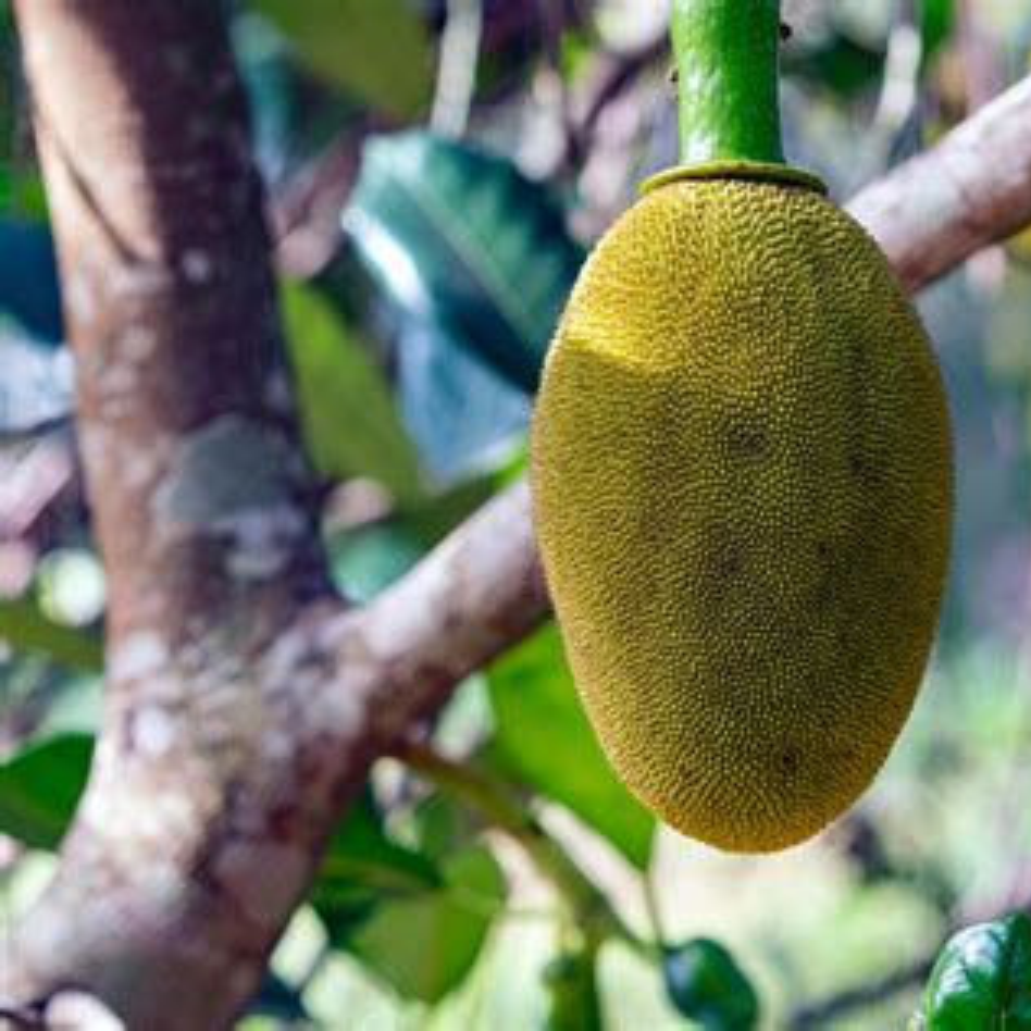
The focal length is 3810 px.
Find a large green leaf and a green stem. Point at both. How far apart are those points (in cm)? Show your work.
Large green leaf: pixel (464, 246), depth ≈ 166.5 cm
Green stem: pixel (526, 836), depth ≈ 149.7 cm
Difference across the image ≈ 24.7 cm
Depth difference = 166.5 - 149.7 = 16.8 cm
Distance = √(difference across the image² + depth difference²) = √(24.7² + 16.8²) = 29.9 cm
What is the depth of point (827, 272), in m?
1.109
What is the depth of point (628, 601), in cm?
108.4
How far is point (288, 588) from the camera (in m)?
1.414
